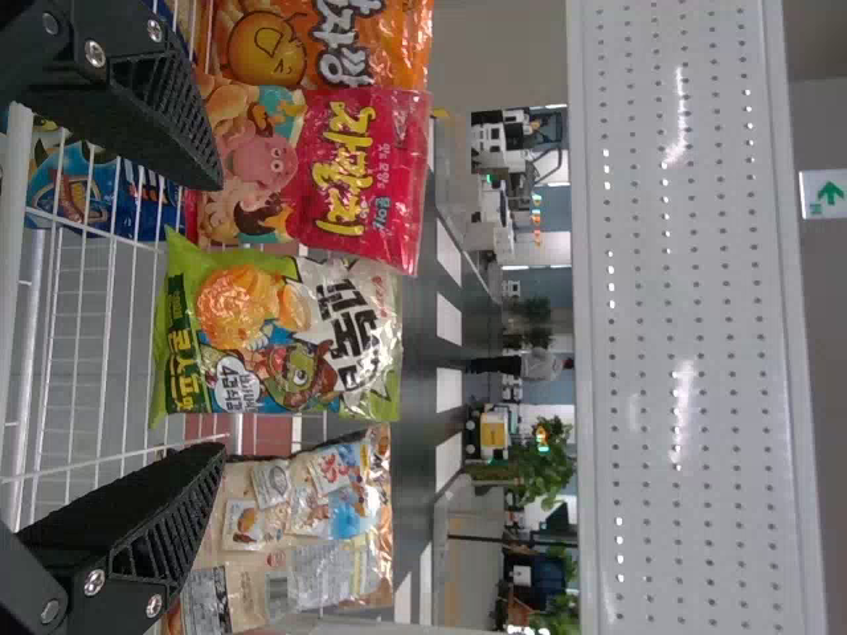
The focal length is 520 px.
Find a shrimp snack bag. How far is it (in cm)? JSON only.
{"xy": [262, 331], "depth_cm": 44.3}
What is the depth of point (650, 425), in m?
0.457
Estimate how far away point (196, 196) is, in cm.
45.3
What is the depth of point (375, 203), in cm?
47.8
